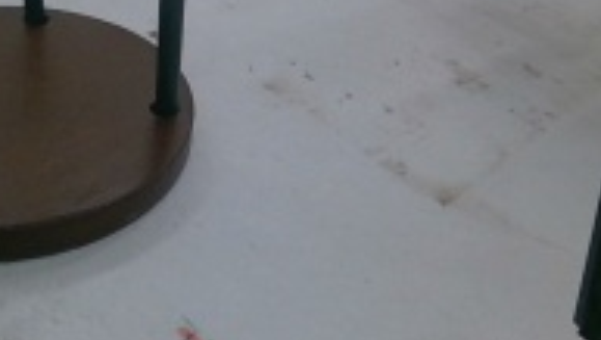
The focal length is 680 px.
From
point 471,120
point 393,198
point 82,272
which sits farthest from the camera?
point 471,120

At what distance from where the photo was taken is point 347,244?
0.589 ft

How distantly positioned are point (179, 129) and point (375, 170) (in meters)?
0.060

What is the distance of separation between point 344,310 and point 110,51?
11.1 cm

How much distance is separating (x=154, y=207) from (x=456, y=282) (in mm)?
80

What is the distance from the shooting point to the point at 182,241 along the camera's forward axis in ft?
0.552

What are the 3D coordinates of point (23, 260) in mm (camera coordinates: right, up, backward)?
(-65, -21, -152)

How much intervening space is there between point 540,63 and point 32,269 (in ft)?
0.704

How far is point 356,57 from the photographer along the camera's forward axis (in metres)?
0.259

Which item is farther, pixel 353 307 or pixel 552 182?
pixel 552 182

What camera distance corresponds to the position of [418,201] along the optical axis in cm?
20.0

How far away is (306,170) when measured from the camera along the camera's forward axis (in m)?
0.201

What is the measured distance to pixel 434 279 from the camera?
177 mm

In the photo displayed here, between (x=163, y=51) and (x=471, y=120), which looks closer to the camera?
(x=163, y=51)

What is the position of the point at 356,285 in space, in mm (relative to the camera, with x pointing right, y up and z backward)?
(13, -28, -169)

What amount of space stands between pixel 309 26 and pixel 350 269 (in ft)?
0.422

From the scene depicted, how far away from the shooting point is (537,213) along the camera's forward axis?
20.6 centimetres

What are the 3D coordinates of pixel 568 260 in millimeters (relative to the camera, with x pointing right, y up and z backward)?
(71, -24, -193)

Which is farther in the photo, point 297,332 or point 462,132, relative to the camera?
point 462,132

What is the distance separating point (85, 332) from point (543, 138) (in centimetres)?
16.7

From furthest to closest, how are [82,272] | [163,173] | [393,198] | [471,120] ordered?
1. [471,120]
2. [393,198]
3. [163,173]
4. [82,272]

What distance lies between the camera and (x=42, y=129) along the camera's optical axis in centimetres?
17.5

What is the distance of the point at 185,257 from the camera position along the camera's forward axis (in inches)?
6.46
